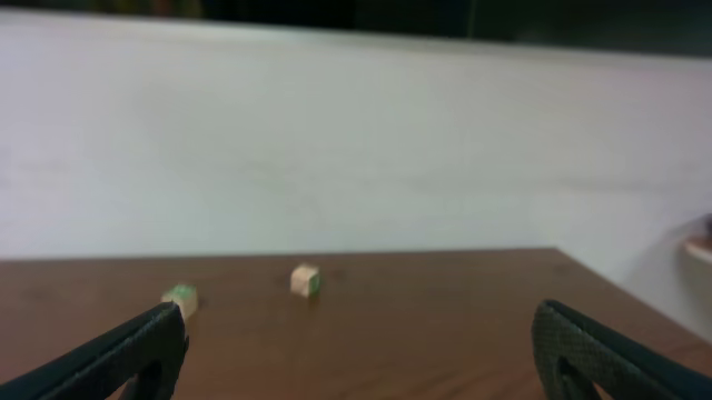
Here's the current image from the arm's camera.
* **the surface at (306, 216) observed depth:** 67cm
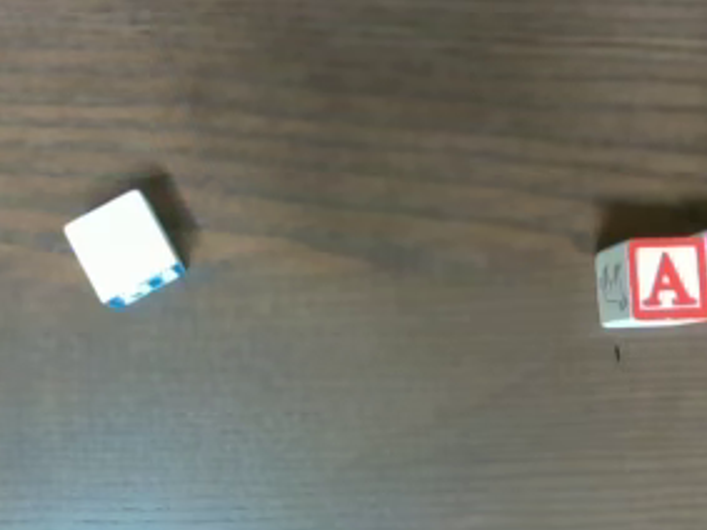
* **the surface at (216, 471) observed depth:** 30cm
